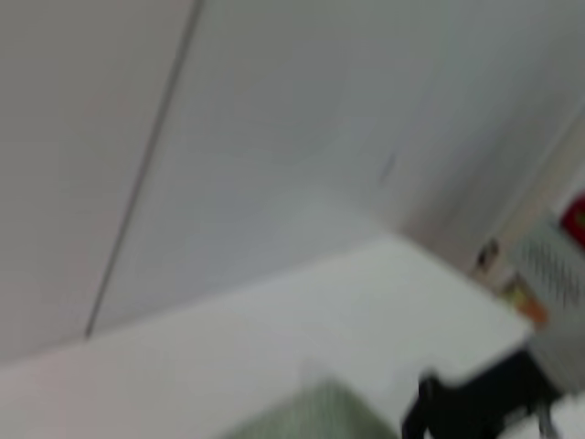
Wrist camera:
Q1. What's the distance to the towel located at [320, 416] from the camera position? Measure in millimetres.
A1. 467 millimetres.

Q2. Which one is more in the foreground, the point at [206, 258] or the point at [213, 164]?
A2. The point at [213, 164].

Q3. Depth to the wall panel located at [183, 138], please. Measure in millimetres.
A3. 396 millimetres.

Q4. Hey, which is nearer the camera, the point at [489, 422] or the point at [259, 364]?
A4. The point at [489, 422].

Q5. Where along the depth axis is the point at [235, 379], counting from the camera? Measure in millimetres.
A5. 478 millimetres.

